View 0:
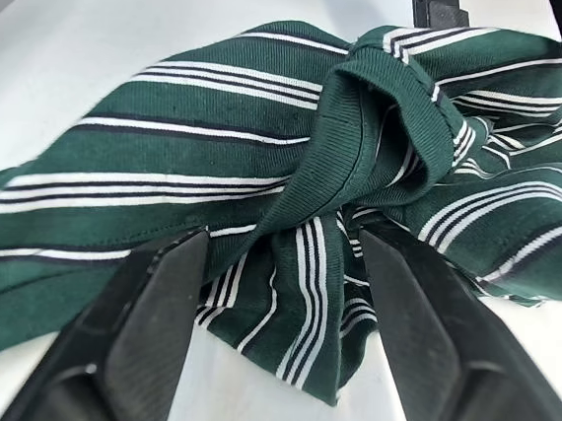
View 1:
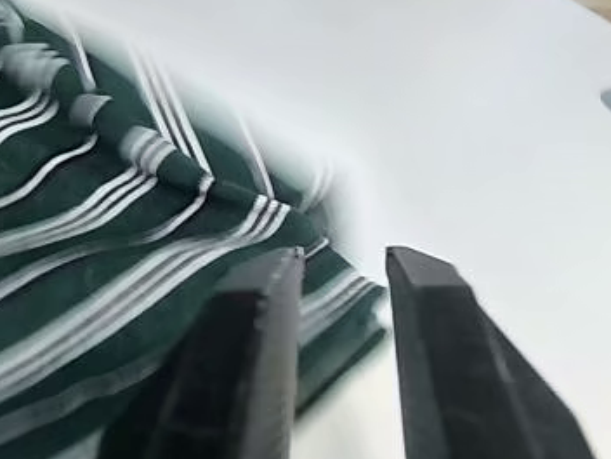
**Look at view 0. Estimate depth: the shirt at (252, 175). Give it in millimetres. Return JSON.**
{"value_mm": 110}

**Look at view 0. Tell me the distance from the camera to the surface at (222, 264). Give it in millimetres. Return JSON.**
{"value_mm": 106}

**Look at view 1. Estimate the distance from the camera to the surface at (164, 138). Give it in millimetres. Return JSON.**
{"value_mm": 210}

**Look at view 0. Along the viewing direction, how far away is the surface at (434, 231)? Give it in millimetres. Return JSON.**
{"value_mm": 103}

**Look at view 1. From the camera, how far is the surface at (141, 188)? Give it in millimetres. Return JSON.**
{"value_mm": 191}

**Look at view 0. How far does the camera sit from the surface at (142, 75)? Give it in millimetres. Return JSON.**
{"value_mm": 106}

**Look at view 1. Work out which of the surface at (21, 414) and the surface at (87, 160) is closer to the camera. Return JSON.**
{"value": "surface at (21, 414)"}

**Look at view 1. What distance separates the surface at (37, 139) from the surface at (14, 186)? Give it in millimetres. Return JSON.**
{"value_mm": 25}

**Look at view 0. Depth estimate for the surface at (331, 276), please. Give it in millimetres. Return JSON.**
{"value_mm": 103}

